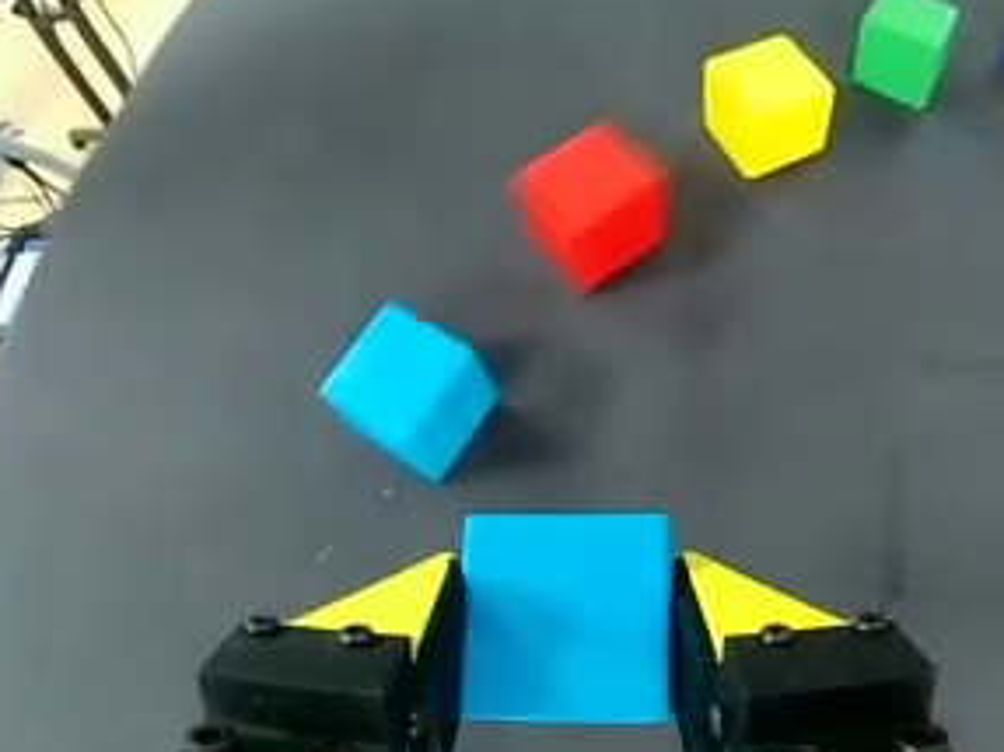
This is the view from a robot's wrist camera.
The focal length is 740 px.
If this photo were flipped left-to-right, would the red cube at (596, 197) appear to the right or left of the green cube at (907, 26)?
Right.

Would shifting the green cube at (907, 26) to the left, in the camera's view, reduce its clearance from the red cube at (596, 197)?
Yes.

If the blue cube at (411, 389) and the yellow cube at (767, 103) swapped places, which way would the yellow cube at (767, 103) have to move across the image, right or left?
Left.

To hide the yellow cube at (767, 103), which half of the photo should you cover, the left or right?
Right.

